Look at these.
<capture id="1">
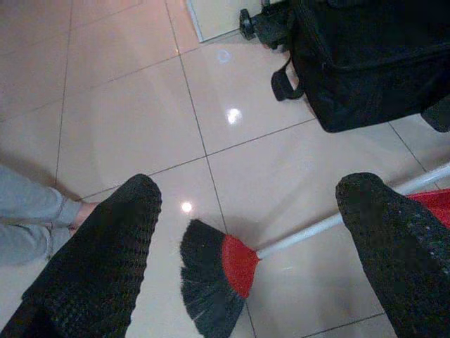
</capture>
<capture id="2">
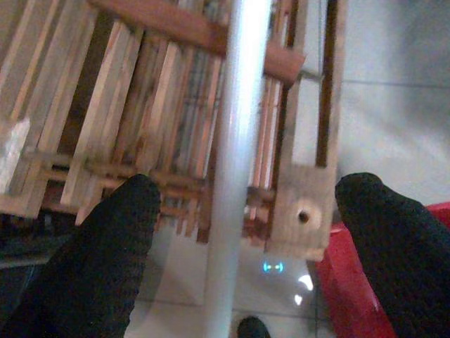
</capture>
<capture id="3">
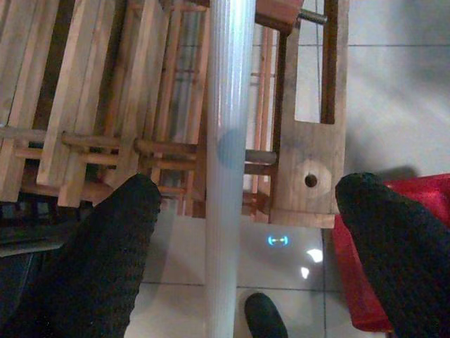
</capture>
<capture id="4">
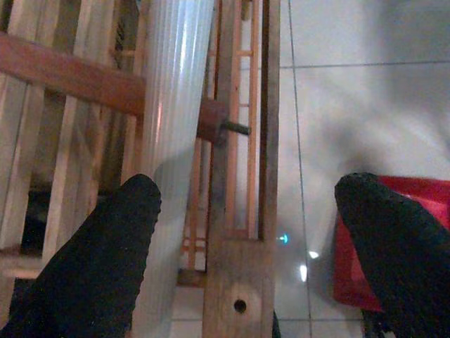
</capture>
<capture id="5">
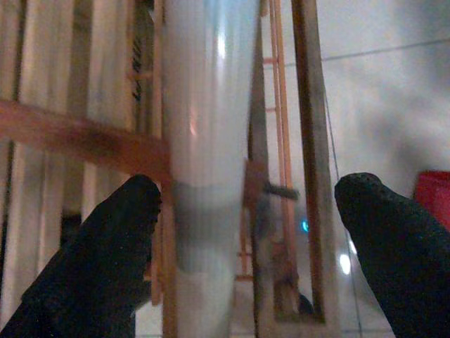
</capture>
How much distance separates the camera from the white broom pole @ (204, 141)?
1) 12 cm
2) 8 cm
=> 2) 8 cm
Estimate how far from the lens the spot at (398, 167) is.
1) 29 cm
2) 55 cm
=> 2) 55 cm
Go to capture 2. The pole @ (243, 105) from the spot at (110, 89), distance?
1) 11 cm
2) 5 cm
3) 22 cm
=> 1) 11 cm
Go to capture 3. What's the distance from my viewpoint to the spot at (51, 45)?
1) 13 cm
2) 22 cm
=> 2) 22 cm
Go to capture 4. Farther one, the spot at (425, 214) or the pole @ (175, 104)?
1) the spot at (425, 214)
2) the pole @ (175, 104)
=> 2) the pole @ (175, 104)
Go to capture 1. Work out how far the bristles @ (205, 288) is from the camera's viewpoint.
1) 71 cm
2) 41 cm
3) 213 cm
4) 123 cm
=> 1) 71 cm
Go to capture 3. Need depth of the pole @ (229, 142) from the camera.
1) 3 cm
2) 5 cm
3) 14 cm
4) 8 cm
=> 3) 14 cm
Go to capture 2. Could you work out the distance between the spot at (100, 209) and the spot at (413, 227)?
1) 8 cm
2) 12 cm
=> 1) 8 cm
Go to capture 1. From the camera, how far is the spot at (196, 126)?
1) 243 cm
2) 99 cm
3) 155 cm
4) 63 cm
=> 2) 99 cm
